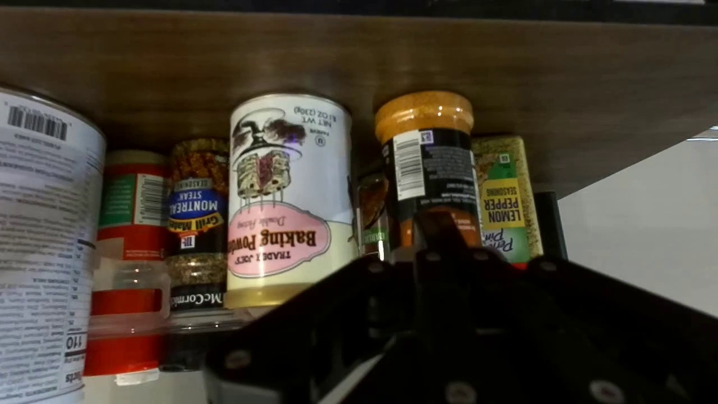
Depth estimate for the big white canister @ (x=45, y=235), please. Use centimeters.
That's 18.3 centimeters.
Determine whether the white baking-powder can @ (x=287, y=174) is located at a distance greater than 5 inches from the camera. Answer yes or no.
Yes.
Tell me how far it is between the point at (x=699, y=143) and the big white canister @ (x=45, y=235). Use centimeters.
About 76.1 centimeters.
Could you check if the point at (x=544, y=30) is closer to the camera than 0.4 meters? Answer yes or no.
Yes.
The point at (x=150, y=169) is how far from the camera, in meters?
0.250 meters from the camera.
